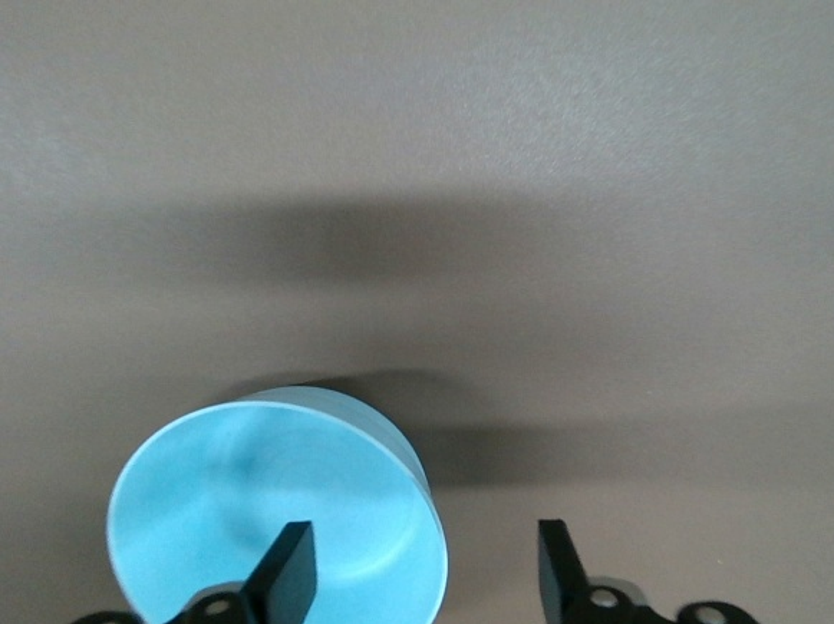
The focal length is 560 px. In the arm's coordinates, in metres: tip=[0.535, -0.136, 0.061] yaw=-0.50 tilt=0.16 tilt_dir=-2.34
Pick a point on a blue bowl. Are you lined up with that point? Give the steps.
Blue bowl: at (208, 491)
Going straight down, the gripper lands at: (443, 442)
Gap right in the picture ≈ -0.100 m
Gap up in the picture ≈ -0.020 m
Picture right, in the arm's axes = (cos(yaw), sin(yaw)) = (cos(-0.50), sin(-0.50)) = (0.878, -0.479)
Picture up, in the arm's axes = (-sin(yaw), cos(yaw)) = (0.479, 0.878)
Move = gap right × picture right + gap up × picture up = -0.100 × (0.878, -0.479) + (-0.020) × (0.479, 0.878) = (-0.097, 0.030) m
Target = tip + move = (0.535, -0.136) + (-0.097, 0.030) = (0.438, -0.106) m
Distance to move = √((-0.097)² + 0.030²) = 0.102 m
Lined up (within 0.02 m)? 0.102 ≥ 0.02, so no
